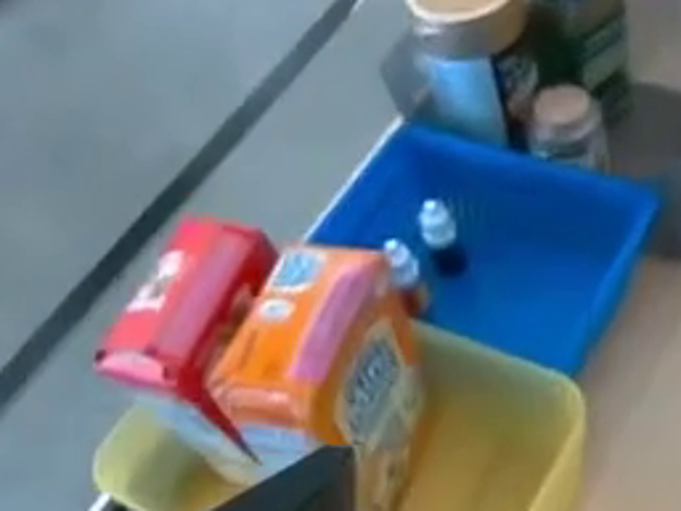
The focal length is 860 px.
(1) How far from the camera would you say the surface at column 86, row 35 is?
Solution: 2.464 metres
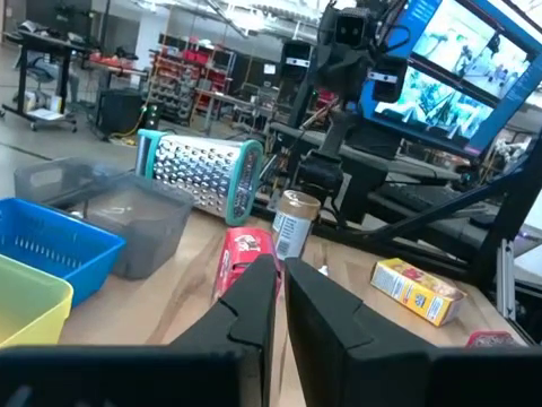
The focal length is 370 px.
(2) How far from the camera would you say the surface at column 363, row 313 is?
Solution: 0.071 metres
